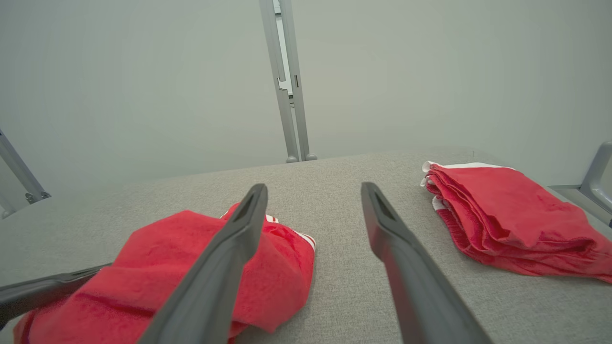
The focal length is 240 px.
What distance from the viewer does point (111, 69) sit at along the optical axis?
679 millimetres

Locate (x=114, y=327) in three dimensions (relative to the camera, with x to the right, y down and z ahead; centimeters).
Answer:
(-10.6, 8.6, 12.5)

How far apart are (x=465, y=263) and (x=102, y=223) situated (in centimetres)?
51.5

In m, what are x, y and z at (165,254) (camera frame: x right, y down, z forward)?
(-0.089, 0.053, 0.149)

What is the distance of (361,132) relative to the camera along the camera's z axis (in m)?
0.779

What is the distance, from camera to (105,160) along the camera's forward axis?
818mm

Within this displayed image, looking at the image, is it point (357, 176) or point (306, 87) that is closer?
point (357, 176)

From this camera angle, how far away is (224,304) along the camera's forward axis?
6.3cm

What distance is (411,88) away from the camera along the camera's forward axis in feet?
2.295

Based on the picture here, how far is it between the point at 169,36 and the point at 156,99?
0.193 metres

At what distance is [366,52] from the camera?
664 millimetres

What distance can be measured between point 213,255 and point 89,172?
108.4 cm

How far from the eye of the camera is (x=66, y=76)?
68.0cm

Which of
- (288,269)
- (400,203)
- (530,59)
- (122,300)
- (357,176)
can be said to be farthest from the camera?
(530,59)

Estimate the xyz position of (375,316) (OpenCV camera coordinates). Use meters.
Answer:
(0.062, 0.129, 0.208)

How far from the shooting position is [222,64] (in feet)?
2.242

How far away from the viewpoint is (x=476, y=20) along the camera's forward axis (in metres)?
0.600

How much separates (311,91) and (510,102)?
60.0 cm

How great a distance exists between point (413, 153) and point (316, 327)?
38.3 centimetres

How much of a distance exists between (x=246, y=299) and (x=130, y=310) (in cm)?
6.7

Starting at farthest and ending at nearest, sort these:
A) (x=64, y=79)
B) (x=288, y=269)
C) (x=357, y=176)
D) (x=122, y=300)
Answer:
(x=64, y=79)
(x=357, y=176)
(x=288, y=269)
(x=122, y=300)

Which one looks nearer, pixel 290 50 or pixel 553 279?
pixel 553 279

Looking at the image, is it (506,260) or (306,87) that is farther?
(306,87)
